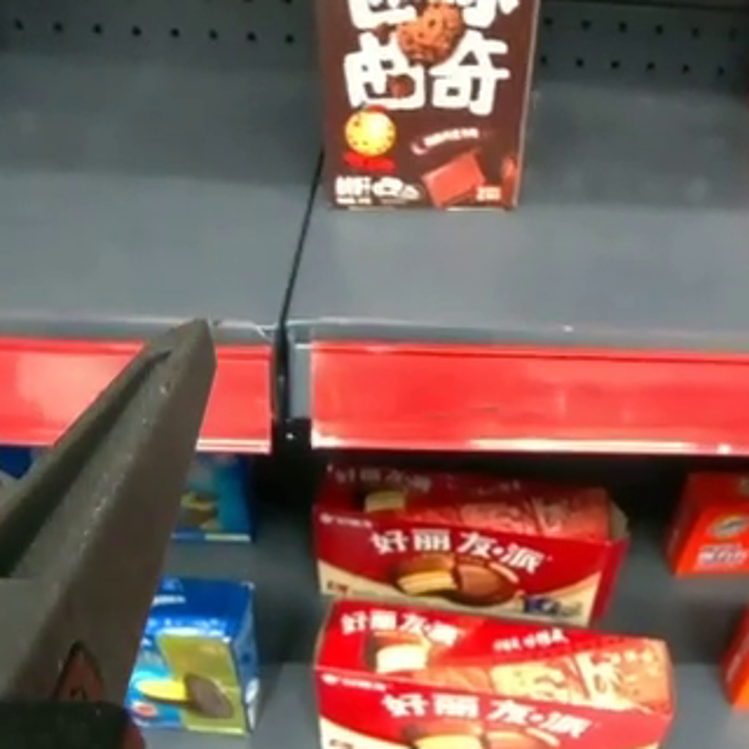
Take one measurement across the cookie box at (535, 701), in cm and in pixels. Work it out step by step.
True size ≈ 22.6 cm
Endpoints: (316, 672), (671, 719)
Size in the image = √((671 − 316)² + (719 − 672)²) = 358 px
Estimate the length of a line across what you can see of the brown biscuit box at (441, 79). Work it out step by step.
True size ≈ 8.3 cm
Endpoints: (324, 79), (530, 79)
Size in the image = 530 − 324 = 206 px
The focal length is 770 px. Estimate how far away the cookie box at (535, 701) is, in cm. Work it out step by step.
Distance from the camera = focal length × true size ÷ size in the image = 770 × 22.6 ÷ 358 = 48.6 cm
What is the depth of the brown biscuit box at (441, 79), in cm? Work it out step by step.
Distance from the camera = focal length × true size ÷ size in the image = 770 × 8.3 ÷ 206 = 31.0 cm
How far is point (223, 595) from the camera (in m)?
0.49
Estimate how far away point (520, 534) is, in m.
0.58
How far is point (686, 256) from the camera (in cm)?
33.2
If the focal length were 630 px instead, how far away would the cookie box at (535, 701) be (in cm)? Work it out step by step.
Distance from the camera = focal length × true size ÷ size in the image = 630 × 22.6 ÷ 358 = 39.8 cm
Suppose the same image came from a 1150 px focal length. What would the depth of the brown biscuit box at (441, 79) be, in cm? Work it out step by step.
Distance from the camera = focal length × true size ÷ size in the image = 1150 × 8.3 ÷ 206 = 46.3 cm
